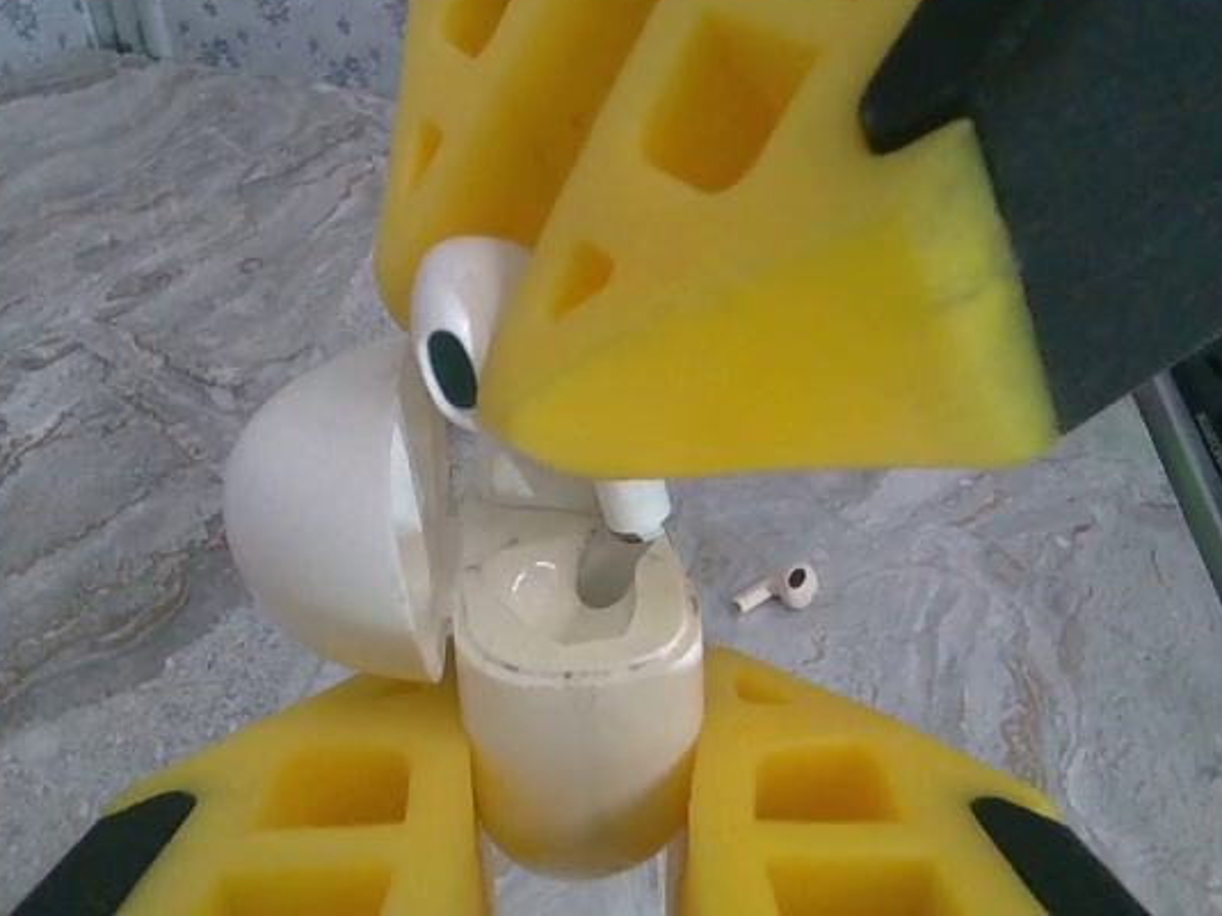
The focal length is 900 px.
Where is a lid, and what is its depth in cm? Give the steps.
Pixel: (339, 499)
Edges: (226, 529), (451, 504)
Apparent size = sqrt((451 - 226)**2 + (529 - 504)**2) = 226 px
Actual size ~ 1.8 cm
Depth = focal length * actual size / apparent size = 900 * 1.8 / 226 = 7.2 cm
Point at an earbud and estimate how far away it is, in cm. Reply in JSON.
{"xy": [467, 282], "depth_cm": 6.4}
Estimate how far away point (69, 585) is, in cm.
30.2
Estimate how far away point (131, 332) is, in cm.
40.8
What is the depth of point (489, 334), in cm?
6.3
